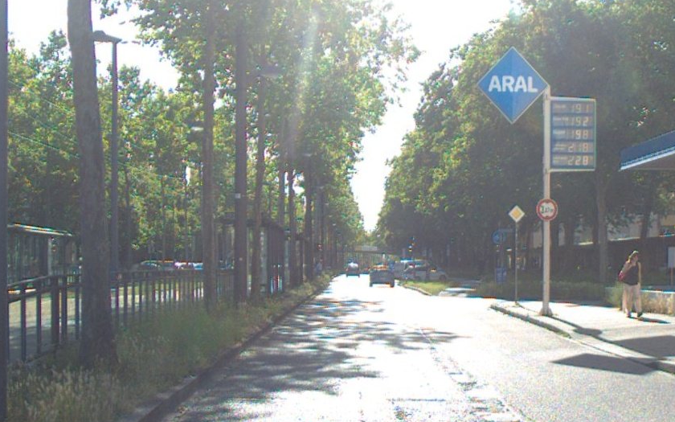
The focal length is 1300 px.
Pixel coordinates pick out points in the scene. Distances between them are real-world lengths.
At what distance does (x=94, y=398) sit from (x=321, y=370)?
317 inches

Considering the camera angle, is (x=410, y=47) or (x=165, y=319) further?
(x=410, y=47)

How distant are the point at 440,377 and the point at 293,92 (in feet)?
105

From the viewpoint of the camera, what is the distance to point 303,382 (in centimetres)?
1664

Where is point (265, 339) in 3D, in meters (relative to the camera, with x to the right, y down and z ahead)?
(-1.40, 2.38, 25.19)

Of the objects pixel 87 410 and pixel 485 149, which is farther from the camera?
pixel 485 149

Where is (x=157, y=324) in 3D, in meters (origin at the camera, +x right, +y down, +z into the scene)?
(-2.64, 1.58, 19.04)

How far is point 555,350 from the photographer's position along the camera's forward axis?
24.1 meters

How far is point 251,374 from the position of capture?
57.9 feet

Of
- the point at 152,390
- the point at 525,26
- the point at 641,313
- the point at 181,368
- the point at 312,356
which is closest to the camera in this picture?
the point at 152,390

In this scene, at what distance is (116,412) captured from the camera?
10.9 meters

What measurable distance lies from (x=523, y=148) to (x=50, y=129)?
2490 centimetres

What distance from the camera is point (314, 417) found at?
12857 mm

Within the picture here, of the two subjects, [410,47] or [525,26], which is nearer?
[410,47]

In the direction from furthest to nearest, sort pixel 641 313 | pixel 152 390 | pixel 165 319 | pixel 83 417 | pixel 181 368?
pixel 641 313
pixel 165 319
pixel 181 368
pixel 152 390
pixel 83 417

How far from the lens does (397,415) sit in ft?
42.7

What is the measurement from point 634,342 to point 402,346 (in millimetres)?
4974

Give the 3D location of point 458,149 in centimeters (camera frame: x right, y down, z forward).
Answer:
(736, -359, 7891)

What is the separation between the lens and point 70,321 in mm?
16253

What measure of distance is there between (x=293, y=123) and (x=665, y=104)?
17.5 meters

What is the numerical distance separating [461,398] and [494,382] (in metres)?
2.27

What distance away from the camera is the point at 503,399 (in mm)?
14842

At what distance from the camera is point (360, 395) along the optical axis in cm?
1509
